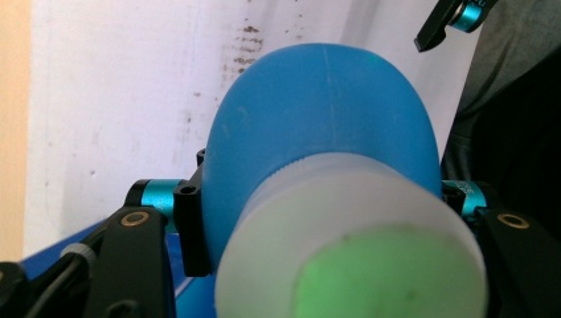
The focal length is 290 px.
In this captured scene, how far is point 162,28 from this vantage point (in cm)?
32.7

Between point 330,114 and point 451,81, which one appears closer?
point 330,114

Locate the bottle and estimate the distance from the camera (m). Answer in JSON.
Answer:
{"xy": [318, 113], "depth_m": 0.089}

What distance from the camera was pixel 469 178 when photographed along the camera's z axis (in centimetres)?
42.5

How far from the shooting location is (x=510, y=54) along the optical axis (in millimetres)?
353

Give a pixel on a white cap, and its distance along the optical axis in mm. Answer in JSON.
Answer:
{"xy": [351, 244], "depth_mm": 56}

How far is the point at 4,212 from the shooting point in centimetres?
39.4

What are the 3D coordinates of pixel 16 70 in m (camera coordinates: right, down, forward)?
(-0.328, -0.109, 0.354)

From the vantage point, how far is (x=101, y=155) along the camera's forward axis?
0.362m

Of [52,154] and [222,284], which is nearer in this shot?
[222,284]

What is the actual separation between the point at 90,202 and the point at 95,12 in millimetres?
234

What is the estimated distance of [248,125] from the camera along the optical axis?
93 millimetres

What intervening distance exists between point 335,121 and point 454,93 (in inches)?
11.30

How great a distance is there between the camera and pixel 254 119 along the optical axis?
0.093 meters

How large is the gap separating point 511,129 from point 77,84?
1.820 feet

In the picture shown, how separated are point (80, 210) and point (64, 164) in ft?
0.205

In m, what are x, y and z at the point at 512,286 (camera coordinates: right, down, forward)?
(0.052, 0.029, 0.064)

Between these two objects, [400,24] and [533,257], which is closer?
[533,257]

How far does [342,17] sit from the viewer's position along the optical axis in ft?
1.008
